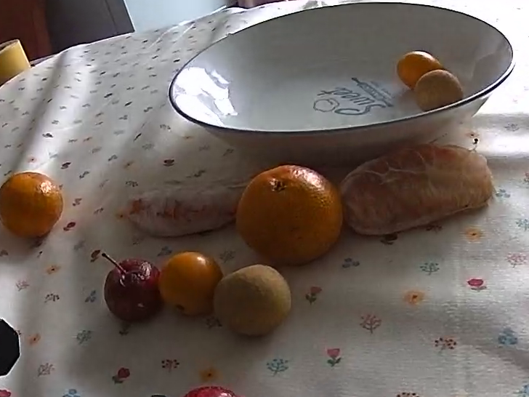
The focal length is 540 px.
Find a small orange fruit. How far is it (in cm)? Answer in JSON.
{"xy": [291, 211], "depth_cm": 20.9}
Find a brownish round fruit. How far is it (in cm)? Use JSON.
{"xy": [439, 86], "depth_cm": 26.1}
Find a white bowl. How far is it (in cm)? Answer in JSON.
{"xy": [307, 86], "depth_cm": 34.3}
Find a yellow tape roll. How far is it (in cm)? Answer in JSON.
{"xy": [0, 64], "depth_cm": 56.8}
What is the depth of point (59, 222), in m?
0.310
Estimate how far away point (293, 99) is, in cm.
33.2
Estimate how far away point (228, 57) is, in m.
0.355
